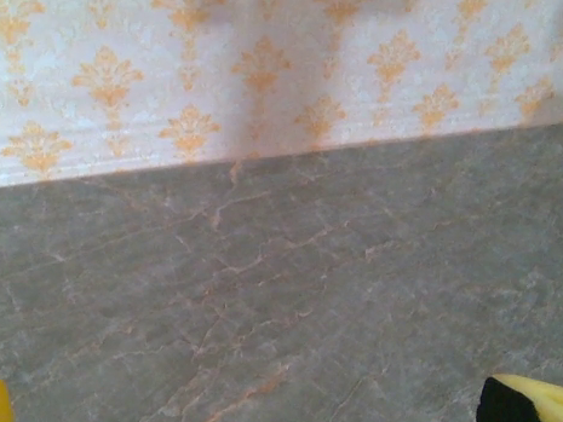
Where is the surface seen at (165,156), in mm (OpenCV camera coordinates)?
(-118, -55, 477)

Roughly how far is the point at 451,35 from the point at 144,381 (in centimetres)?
44.6

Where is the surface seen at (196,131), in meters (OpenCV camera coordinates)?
(-0.085, -0.080, 0.472)

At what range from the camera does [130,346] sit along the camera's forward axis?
323 mm

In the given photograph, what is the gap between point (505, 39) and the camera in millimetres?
542

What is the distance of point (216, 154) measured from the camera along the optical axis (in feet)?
1.633

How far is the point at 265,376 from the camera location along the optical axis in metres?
0.322

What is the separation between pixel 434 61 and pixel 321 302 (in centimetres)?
30.4

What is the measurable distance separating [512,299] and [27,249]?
0.403 m

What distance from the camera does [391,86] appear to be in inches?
20.75

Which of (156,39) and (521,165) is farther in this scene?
(521,165)

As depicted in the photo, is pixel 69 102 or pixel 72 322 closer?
pixel 72 322

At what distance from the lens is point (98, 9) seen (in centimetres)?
36.8

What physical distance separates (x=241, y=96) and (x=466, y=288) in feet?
0.877

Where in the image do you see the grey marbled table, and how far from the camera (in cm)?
(253, 298), 37.1 cm

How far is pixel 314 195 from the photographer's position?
1.561ft

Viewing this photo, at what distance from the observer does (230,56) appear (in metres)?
0.435

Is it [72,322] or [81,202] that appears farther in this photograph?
[81,202]
